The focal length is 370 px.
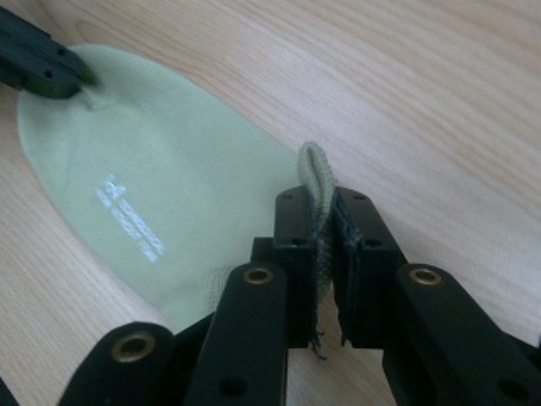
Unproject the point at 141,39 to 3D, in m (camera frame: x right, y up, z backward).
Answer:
(-0.066, 0.083, -0.189)

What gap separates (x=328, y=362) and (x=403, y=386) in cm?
6.2

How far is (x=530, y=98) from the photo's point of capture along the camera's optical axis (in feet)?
0.49

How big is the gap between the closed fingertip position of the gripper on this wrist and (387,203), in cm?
4.5

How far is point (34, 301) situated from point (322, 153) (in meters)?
0.13

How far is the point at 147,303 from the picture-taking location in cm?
12.6

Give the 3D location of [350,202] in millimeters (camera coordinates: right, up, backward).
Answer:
(21, 0, -97)

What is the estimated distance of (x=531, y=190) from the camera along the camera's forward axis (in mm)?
135

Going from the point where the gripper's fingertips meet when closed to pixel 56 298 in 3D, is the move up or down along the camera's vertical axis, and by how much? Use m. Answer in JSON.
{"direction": "down", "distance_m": 0.029}

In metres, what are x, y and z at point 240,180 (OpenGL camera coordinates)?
(-0.011, 0.008, -0.136)

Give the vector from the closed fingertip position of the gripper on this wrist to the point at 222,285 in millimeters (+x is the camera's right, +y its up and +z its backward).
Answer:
(-28, -17, -4)

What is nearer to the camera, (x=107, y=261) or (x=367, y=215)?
(x=367, y=215)

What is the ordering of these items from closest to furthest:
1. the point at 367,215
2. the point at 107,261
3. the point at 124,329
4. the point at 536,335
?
the point at 124,329 < the point at 367,215 < the point at 536,335 < the point at 107,261

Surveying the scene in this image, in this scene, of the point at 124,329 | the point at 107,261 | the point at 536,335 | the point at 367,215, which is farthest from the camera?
the point at 107,261

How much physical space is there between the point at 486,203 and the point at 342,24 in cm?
10.5

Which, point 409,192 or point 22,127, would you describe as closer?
point 409,192

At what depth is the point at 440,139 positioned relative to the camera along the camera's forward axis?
0.484ft

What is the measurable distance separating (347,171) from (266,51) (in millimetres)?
73

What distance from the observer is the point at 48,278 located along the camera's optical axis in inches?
5.88

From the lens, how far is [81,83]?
167 mm

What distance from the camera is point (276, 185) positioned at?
0.14 m

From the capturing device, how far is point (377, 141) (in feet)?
0.49

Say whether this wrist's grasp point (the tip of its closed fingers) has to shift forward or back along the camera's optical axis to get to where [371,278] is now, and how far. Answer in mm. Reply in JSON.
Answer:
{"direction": "back", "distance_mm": 35}

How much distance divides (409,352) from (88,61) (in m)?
0.18

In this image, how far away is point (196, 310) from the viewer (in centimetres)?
11.4

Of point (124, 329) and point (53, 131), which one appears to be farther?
point (53, 131)
